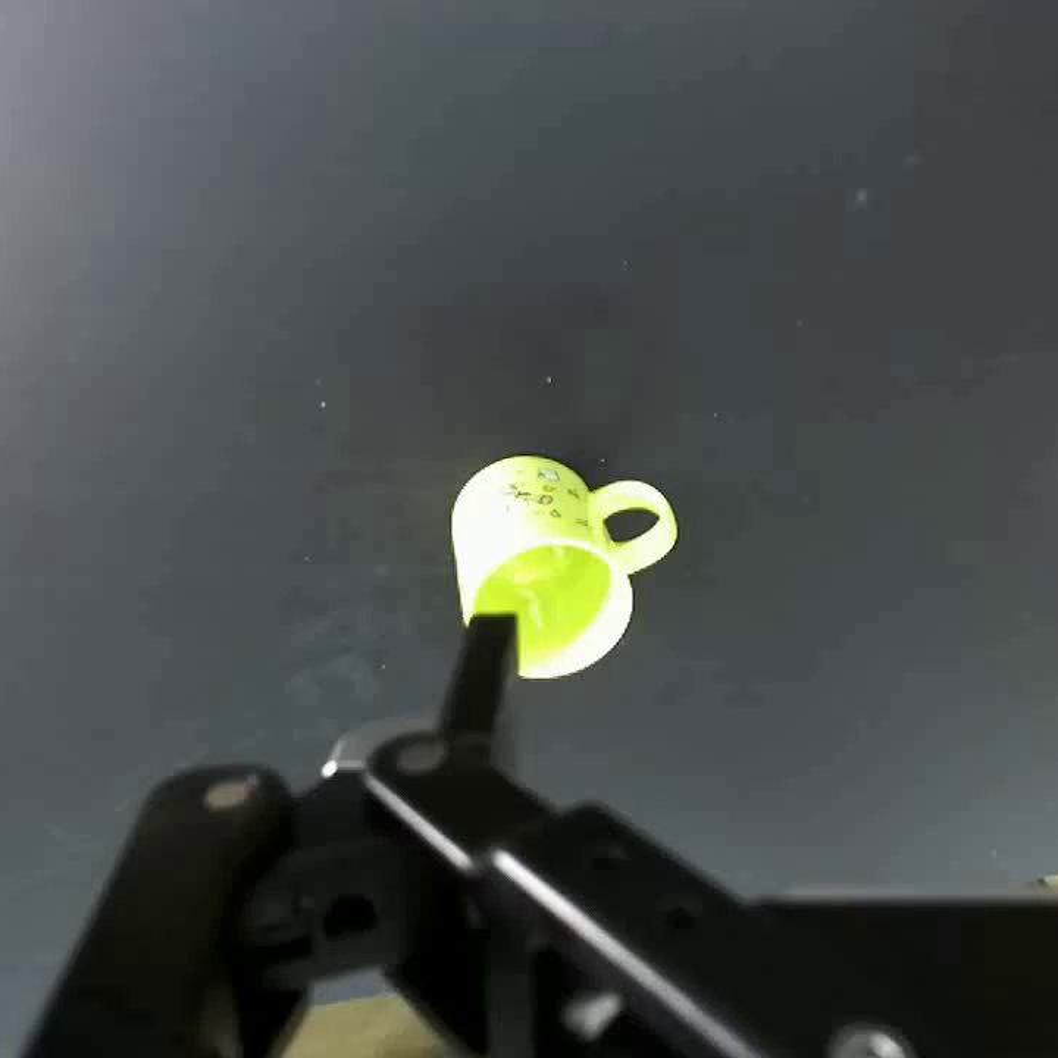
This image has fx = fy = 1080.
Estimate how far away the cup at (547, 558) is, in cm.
61.1
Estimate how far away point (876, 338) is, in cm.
61.9
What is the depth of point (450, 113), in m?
0.513
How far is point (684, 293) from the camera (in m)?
0.582
